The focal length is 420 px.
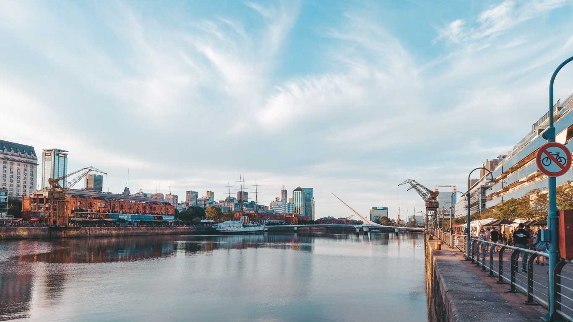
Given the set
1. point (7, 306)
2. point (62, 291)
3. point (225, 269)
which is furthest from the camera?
point (225, 269)

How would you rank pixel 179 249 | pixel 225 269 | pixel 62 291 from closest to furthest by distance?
pixel 62 291 → pixel 225 269 → pixel 179 249

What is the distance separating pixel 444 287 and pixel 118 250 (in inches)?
2417

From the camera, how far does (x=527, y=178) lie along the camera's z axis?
232 feet

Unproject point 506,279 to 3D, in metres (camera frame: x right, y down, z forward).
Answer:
(8.12, 4.38, 15.45)

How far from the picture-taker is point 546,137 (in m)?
10.9

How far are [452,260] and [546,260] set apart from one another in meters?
5.91

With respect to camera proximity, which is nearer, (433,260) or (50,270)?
(433,260)

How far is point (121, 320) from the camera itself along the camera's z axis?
21562 mm

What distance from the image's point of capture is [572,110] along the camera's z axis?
45.3 metres

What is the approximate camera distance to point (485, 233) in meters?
39.8

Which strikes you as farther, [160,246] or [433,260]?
[160,246]

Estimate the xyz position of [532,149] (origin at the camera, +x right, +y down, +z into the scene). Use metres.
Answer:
(37.46, -1.69, 63.81)

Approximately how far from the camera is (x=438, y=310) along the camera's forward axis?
18672 mm

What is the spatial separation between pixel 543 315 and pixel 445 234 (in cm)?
4807

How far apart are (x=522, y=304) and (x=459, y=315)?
7.78 feet

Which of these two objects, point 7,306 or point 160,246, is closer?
point 7,306

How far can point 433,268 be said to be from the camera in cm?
2738

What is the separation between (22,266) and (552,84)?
48.7m

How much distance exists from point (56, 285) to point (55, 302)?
23.4ft

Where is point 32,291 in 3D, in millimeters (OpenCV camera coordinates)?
(-17471, 8974, 28875)

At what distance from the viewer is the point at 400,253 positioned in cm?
7006

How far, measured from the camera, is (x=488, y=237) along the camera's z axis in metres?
42.9
